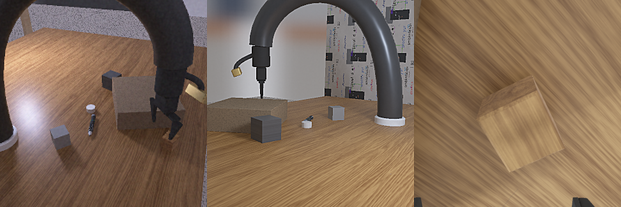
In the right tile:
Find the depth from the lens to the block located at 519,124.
~10.5 centimeters
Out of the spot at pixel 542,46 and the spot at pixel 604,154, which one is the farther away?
the spot at pixel 604,154
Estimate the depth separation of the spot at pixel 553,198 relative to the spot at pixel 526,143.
~5.4 centimeters
